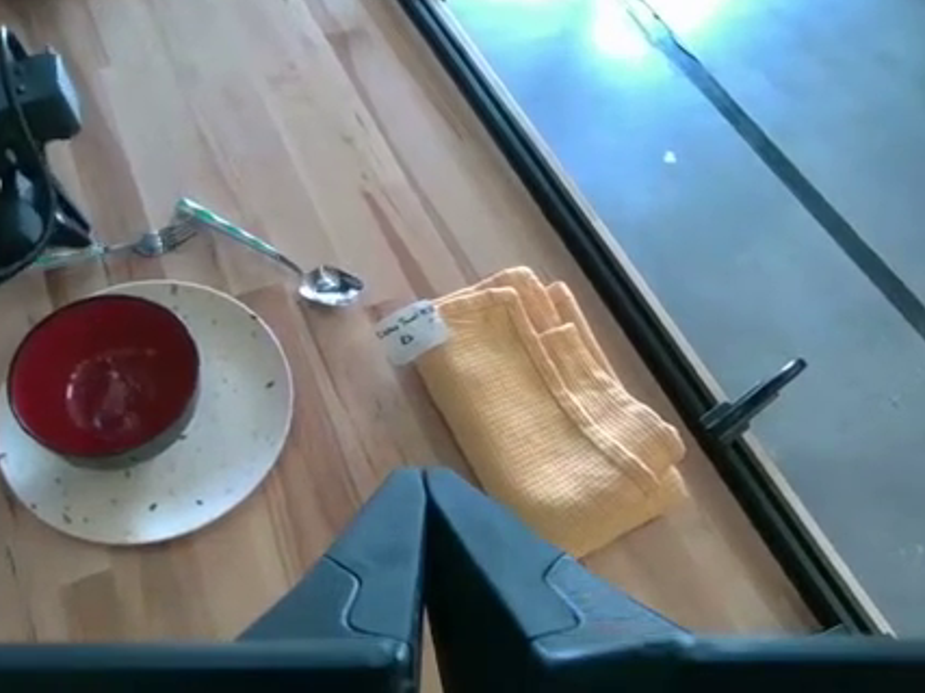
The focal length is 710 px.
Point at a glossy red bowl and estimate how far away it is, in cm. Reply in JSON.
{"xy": [105, 362], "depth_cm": 47.2}
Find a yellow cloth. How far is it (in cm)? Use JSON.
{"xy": [572, 451], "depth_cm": 46.9}
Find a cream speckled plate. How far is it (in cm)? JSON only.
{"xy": [135, 505], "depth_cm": 45.8}
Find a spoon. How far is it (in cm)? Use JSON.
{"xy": [332, 286], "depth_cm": 55.2}
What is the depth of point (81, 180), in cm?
59.9
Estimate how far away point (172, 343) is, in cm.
46.0
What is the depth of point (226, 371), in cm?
51.6
